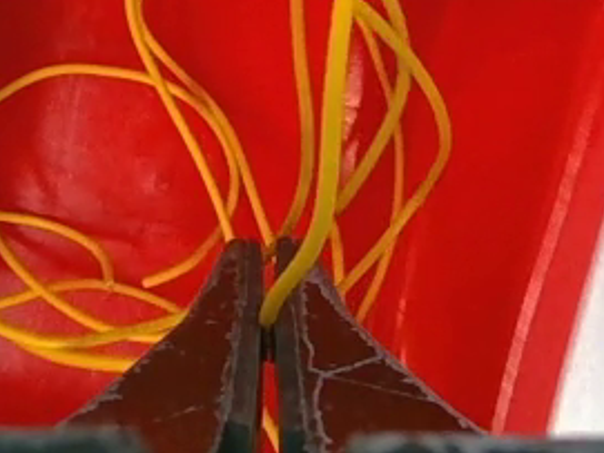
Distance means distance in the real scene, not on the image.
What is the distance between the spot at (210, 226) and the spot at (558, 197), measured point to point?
Best guess: 3.4in.
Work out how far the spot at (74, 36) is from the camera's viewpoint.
Looks like 7.2in.
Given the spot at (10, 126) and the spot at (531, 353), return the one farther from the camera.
The spot at (10, 126) is deeper.
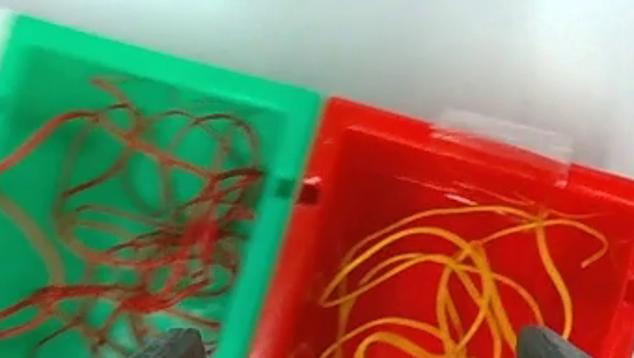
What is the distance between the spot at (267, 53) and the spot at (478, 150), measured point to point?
Best guess: 5.3in.
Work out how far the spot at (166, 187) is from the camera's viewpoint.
Looks like 14.0in.
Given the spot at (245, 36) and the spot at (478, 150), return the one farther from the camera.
The spot at (245, 36) is deeper.
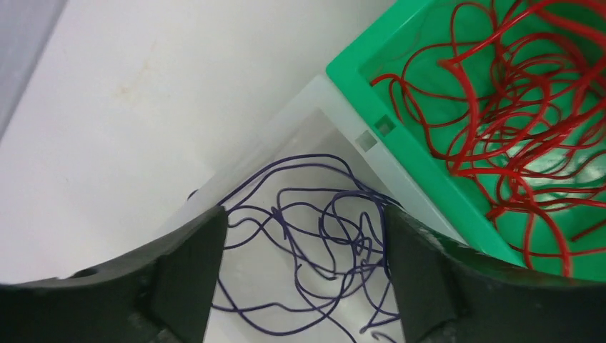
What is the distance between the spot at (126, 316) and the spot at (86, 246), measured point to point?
Best guess: 10.5in.
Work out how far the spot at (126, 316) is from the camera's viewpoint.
Looks like 2.6in.
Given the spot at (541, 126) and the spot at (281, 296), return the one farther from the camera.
The spot at (281, 296) is deeper.
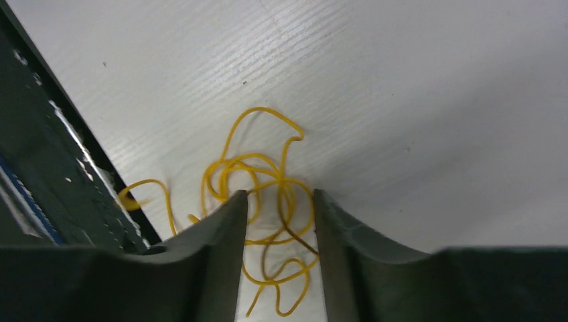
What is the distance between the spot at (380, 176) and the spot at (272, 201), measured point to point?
Best guess: 2.3in.
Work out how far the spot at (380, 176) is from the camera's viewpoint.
Looks like 5.7in.
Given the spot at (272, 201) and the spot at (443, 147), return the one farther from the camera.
The spot at (272, 201) is deeper.
